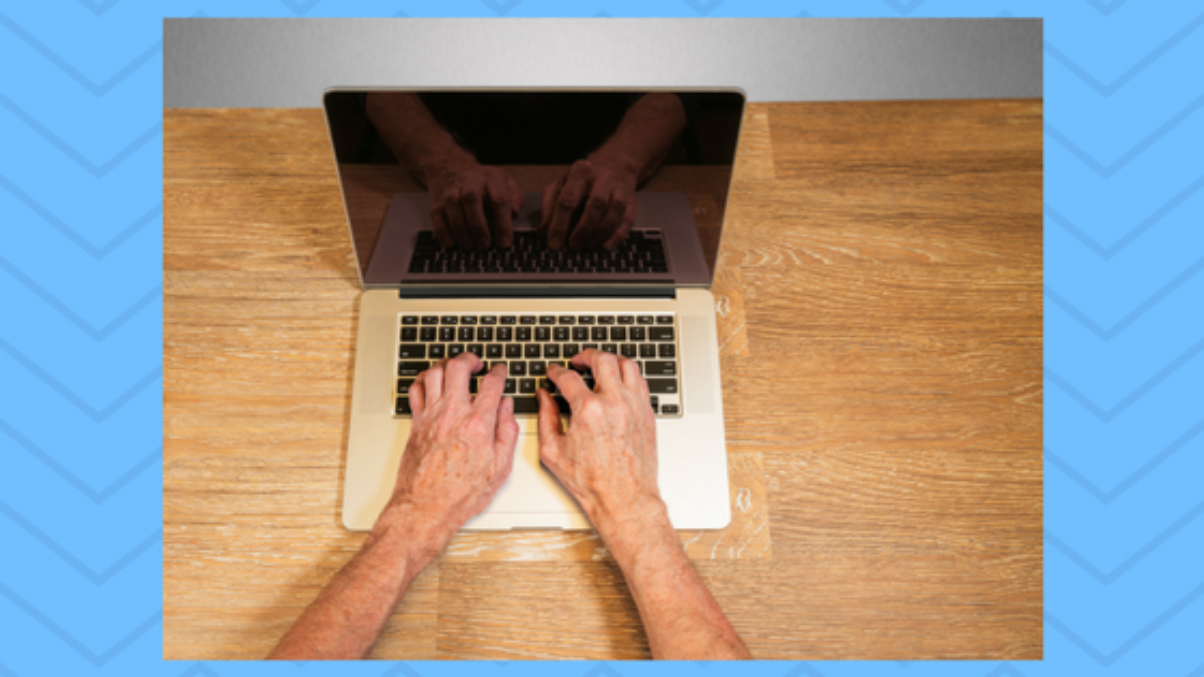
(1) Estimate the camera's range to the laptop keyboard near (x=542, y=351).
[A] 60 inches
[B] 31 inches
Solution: B
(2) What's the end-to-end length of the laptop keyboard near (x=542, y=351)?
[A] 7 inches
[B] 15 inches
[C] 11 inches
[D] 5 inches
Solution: C
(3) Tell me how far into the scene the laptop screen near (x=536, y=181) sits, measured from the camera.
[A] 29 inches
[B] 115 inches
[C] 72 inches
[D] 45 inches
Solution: A
